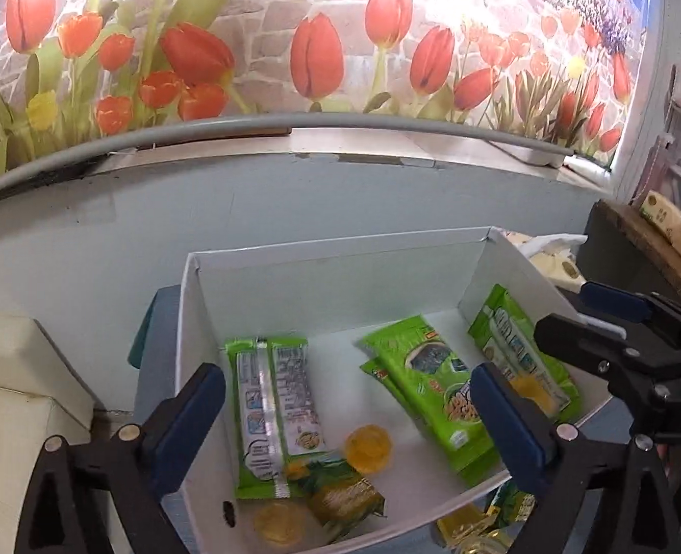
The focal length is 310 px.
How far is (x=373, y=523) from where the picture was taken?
18.3cm

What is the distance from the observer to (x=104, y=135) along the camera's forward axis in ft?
0.819

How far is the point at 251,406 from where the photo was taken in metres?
0.229

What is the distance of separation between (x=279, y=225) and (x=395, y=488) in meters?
0.351

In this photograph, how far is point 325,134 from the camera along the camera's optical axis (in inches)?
17.25

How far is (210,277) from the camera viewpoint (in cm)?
23.4

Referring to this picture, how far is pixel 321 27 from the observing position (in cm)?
25.7

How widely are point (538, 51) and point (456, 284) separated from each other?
1.301ft

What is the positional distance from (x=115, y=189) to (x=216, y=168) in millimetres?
150

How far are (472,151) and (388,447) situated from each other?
0.490 meters

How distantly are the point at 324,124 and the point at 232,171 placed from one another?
5.08 inches

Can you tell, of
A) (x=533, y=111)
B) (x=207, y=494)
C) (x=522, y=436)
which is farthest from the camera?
(x=533, y=111)

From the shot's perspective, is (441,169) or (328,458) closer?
(328,458)

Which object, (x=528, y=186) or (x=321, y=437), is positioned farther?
(x=528, y=186)

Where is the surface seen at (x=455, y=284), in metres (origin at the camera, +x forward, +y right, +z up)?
(0.330, 0.126, -0.008)

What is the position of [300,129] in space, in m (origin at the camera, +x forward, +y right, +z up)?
(0.442, -0.062, 0.226)

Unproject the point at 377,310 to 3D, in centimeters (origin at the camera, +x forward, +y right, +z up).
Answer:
(31.6, 3.7, -3.4)

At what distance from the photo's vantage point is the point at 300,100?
1.022ft

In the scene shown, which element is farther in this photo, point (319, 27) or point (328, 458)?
point (319, 27)

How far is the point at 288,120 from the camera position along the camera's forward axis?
1.041 ft

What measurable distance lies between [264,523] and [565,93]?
2.342ft

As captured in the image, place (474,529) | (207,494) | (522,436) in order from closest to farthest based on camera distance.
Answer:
1. (522,436)
2. (207,494)
3. (474,529)

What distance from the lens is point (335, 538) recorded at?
0.169 m
